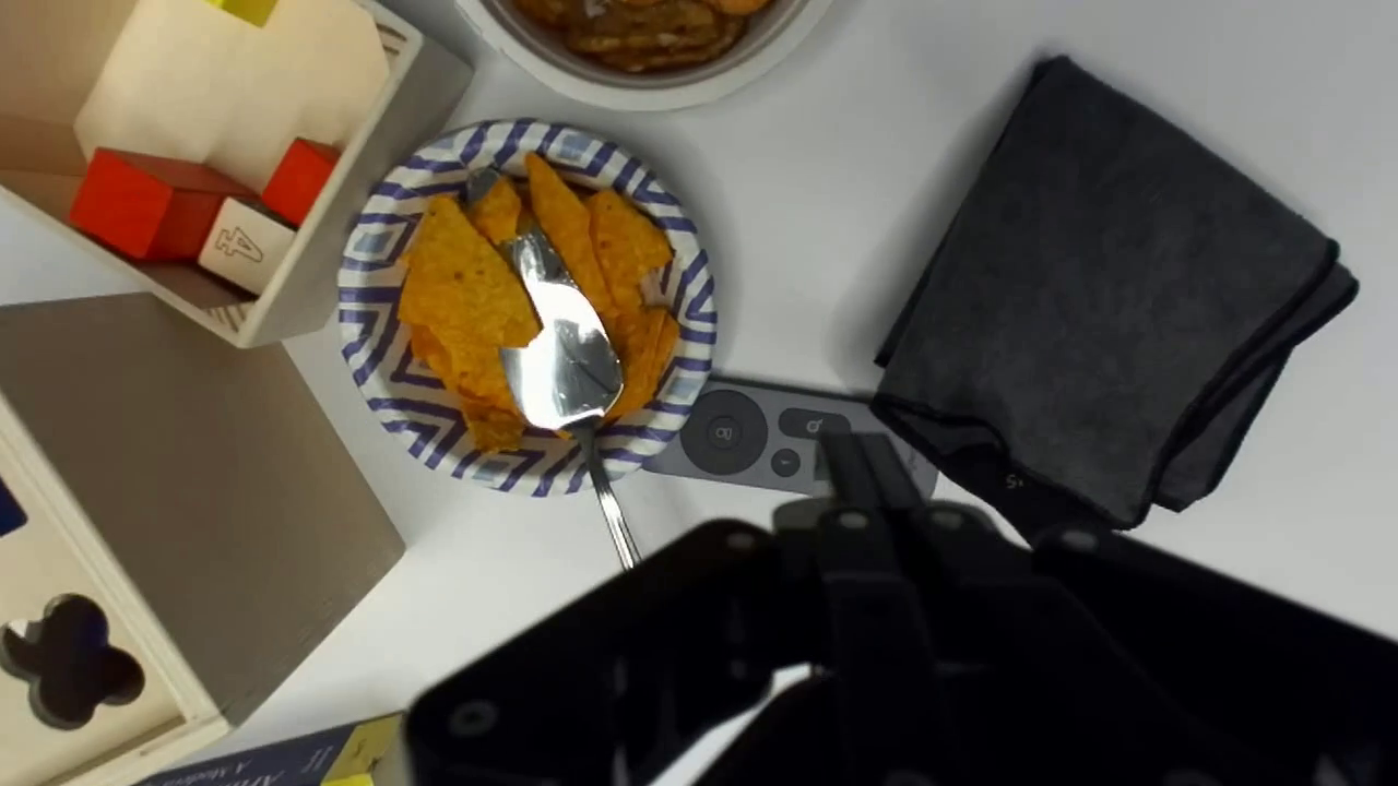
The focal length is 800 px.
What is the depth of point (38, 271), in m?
0.345
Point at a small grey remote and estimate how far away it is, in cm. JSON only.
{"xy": [724, 432], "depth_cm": 35.7}
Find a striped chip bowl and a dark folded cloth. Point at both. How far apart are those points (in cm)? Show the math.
Striped chip bowl: at (690, 317), depth ~ 31.9 cm
Dark folded cloth: at (1103, 284), depth ~ 33.5 cm
Difference in the image plane ~ 17.3 cm
Depth difference = 33.5 - 31.9 = 1.6 cm
Distance = sqrt(difference in the image plane**2 + depth difference**2) = sqrt(17.3**2 + 1.6**2) = 17.4 cm
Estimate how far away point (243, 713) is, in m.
0.243
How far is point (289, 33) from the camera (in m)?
0.324
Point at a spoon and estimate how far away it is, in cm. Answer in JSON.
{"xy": [568, 360], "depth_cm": 33.0}
